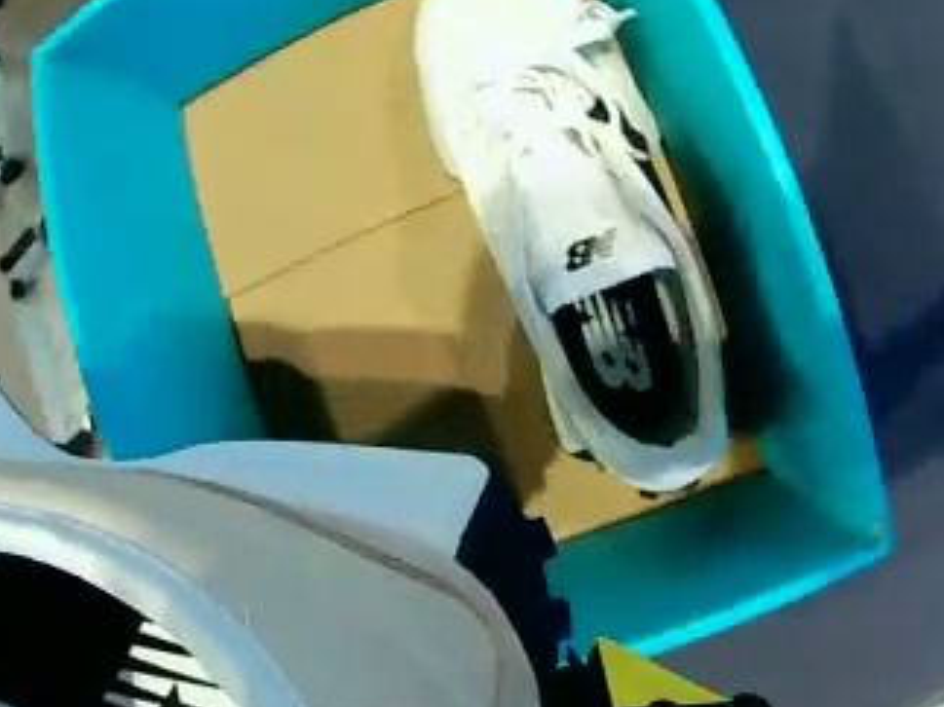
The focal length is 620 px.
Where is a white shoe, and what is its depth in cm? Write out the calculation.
Pixel: (542, 127)
Opposite edges: (489, 250), (662, 196)
Apparent span = sqrt((662 - 489)^2 + (250 - 196)^2) = 181 px
Physical span: about 7.3 cm
Depth = focal length * physical span / apparent span = 620 * 7.3 / 181 = 25.0 cm
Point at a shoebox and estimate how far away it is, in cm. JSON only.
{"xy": [270, 261], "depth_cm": 34.4}
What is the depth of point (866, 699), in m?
0.37
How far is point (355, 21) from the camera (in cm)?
32.1
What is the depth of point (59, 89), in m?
0.21
